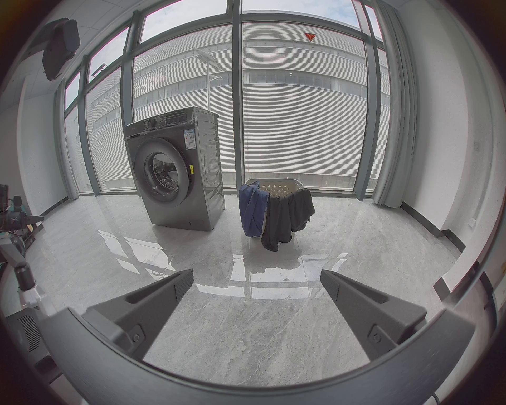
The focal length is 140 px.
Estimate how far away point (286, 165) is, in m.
1.513
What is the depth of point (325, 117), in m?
1.228
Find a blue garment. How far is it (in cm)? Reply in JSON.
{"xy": [253, 200], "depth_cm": 74.2}
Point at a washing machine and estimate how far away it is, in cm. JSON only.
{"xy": [174, 146], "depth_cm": 67.2}
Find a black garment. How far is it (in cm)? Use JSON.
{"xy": [288, 213], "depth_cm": 77.9}
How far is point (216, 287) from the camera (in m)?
0.603
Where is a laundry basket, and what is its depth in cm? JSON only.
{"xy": [280, 187], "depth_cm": 100.9}
